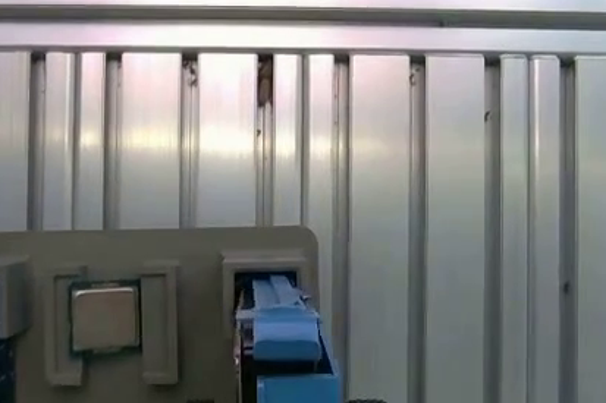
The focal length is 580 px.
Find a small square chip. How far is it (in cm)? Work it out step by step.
Position in the image: (104, 315)
Edges: (104, 285), (104, 352)
Apparent span = 352 - 285 = 67 px
Physical span ≈ 3.3 cm
Distance from the camera = focal length · physical span / apparent span = 580 · 3.3 / 67 = 28.6 cm
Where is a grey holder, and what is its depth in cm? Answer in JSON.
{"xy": [110, 252], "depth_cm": 29.4}
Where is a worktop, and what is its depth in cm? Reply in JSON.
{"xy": [484, 285], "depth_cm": 30.6}
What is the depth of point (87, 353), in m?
0.288
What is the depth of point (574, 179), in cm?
30.8
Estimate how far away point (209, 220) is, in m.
0.304
